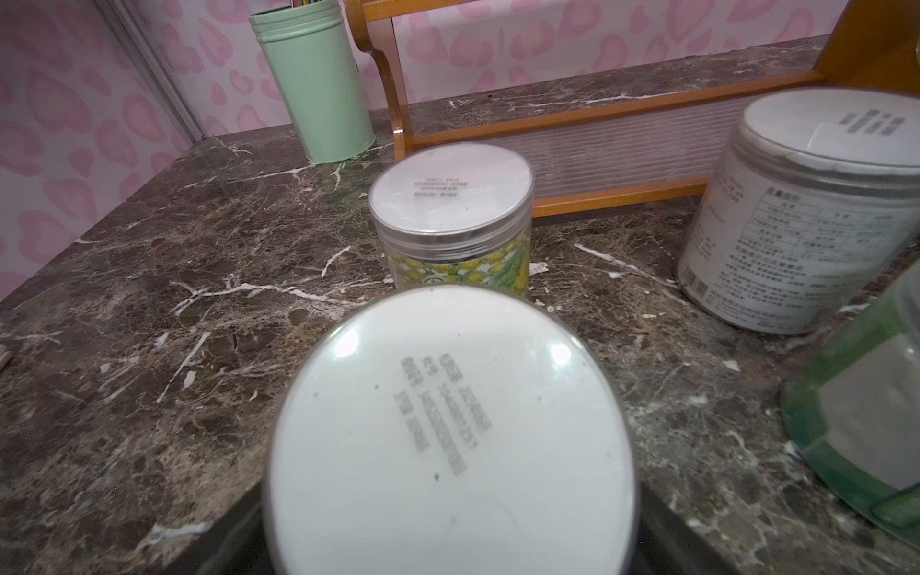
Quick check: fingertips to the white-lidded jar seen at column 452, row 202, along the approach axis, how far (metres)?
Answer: Estimated 0.086 metres.
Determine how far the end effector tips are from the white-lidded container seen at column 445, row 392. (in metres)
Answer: It measures 0.038 metres.
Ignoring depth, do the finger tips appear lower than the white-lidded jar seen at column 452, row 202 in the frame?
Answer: Yes.
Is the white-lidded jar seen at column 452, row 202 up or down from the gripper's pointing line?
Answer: Move up.
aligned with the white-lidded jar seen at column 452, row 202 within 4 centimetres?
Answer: no
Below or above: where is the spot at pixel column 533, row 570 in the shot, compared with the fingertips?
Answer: The spot at pixel column 533, row 570 appears below the fingertips in the shot.
